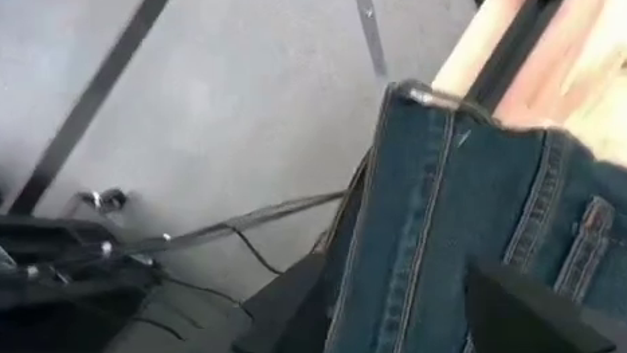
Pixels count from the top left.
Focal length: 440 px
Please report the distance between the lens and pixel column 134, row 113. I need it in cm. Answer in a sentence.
Pixel column 134, row 113 appears at a camera distance of 129.2 centimetres.
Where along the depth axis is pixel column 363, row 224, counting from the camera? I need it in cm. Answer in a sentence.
From the viewpoint of this photo, pixel column 363, row 224 is 23.5 centimetres away.
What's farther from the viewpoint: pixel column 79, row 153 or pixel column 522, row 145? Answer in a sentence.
Comparing how far pixel column 79, row 153 and pixel column 522, row 145 are from the camera, the farther is pixel column 79, row 153.
